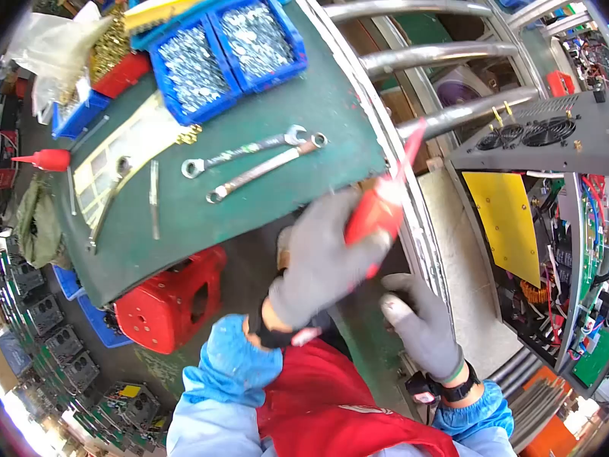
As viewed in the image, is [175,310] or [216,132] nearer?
[216,132]

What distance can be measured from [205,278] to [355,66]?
3.071 ft

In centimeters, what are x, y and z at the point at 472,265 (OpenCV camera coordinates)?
(34.9, 7.9, 39.1)

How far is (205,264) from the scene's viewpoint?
96.9 centimetres

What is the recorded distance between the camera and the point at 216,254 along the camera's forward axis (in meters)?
1.08

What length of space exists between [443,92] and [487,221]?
1.00 metres

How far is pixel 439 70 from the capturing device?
0.71m

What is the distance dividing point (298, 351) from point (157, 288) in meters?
0.52

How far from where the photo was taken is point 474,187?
313 millimetres

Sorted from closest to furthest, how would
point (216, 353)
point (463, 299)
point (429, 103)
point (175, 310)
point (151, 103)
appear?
point (216, 353) → point (151, 103) → point (463, 299) → point (429, 103) → point (175, 310)

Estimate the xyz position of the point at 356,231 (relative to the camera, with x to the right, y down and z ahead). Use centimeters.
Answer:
(5.1, 0.3, 22.7)

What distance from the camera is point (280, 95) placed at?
31.3cm

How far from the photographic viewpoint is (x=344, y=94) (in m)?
0.31

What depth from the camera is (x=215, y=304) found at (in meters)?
0.98

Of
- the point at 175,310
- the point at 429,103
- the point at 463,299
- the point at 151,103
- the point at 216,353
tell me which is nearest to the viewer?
the point at 216,353

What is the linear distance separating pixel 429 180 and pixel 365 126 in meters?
0.15

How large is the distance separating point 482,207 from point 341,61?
0.35 metres

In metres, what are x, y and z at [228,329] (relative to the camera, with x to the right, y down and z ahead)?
(-0.092, 0.121, 0.251)

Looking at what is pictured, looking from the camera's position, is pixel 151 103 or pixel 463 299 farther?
pixel 463 299

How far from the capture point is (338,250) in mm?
202

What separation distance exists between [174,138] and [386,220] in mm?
336

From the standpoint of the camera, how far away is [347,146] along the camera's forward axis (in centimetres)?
31.9

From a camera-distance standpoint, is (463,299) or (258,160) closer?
(258,160)
